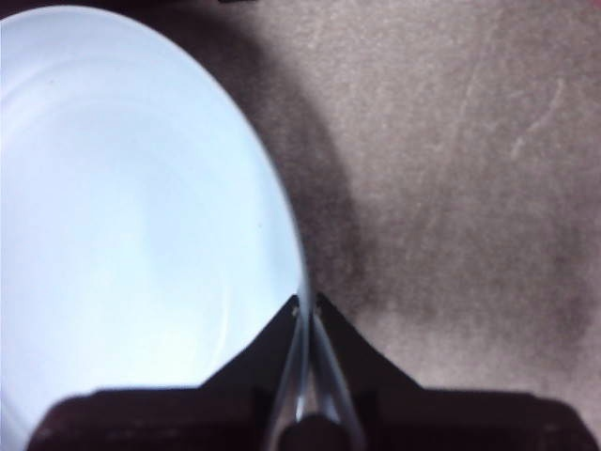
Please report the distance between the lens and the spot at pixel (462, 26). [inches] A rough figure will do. 5 inches.
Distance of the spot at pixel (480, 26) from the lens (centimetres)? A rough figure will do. 12 centimetres.
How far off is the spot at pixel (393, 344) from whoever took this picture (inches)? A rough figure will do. 5 inches.
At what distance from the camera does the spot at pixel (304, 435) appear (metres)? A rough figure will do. 0.06 metres.
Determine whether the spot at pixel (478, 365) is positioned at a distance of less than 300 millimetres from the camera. Yes.
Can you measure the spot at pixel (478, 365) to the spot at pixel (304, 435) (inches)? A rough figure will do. 3 inches.
